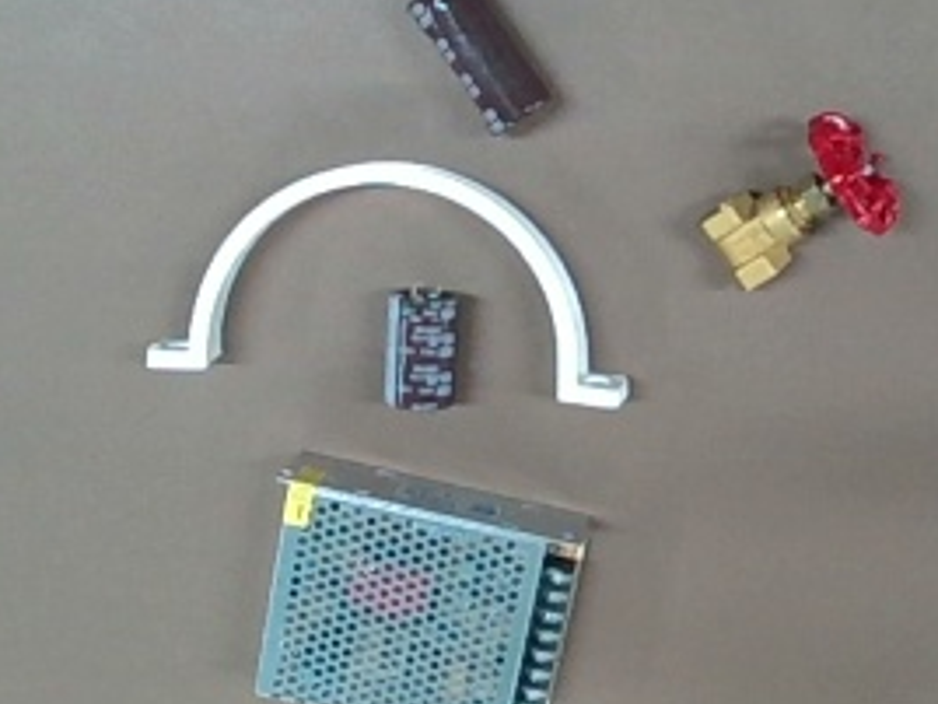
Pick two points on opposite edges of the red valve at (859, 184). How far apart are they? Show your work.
Actual size: about 4.9 cm
Edges: (819, 118), (886, 228)
Size in pixels = sqrt((886 - 819)^2 + (228 - 118)^2) = 129 px
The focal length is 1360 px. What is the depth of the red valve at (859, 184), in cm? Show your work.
Distance = focal length * actual size / size in pixels = 1360 * 4.9 / 129 = 51.7 cm
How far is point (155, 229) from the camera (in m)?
0.57
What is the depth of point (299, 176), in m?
0.56
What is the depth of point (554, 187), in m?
0.56
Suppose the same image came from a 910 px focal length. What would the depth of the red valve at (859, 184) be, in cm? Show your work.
Distance = focal length * actual size / size in pixels = 910 * 4.9 / 129 = 34.6 cm
